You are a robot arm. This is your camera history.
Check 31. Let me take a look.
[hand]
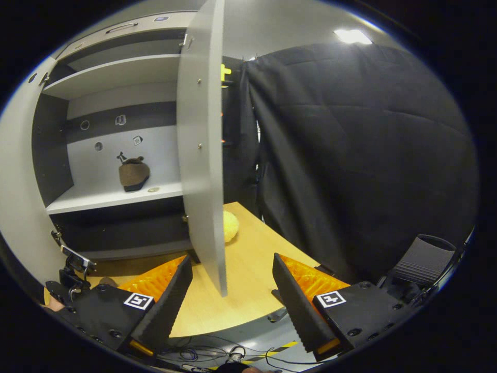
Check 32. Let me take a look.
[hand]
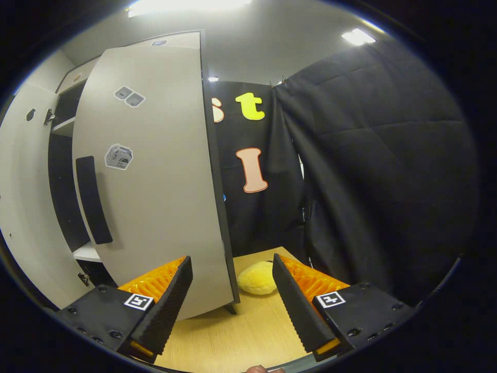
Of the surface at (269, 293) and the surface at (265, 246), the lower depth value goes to the surface at (269, 293).
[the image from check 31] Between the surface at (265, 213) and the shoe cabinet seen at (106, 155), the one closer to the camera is the shoe cabinet seen at (106, 155).
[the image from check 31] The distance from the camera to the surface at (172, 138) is 0.610 m.
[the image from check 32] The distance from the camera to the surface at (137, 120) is 0.205 m.
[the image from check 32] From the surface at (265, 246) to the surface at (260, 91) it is 1.378 m.
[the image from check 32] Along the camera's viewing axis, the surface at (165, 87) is 0.227 m out.
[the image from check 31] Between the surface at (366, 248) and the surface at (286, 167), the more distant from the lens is the surface at (286, 167).
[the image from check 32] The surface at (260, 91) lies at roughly 1.179 m from the camera.
